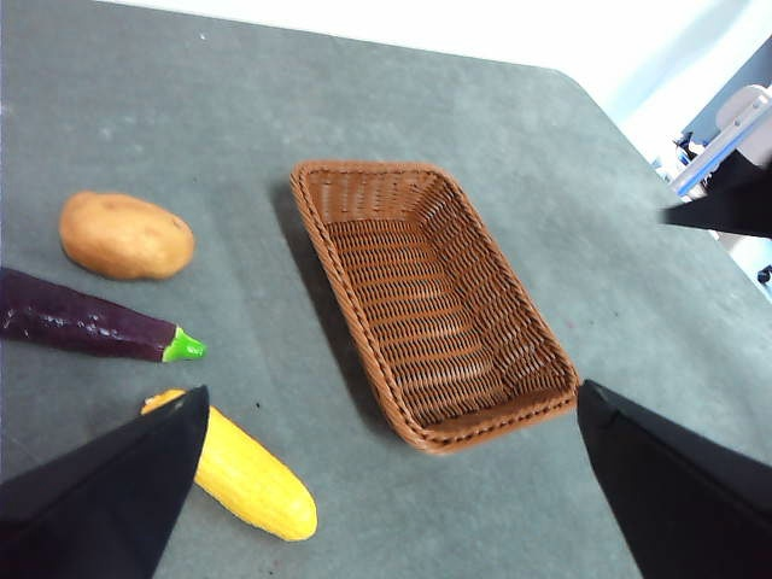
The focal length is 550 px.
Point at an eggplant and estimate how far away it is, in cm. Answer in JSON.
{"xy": [41, 313], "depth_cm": 35.9}
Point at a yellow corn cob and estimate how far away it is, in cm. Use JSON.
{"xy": [239, 473], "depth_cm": 34.3}
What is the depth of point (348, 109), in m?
0.713
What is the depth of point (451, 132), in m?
0.787
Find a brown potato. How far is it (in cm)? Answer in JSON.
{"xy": [118, 235], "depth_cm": 39.6}
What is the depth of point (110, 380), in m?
0.383
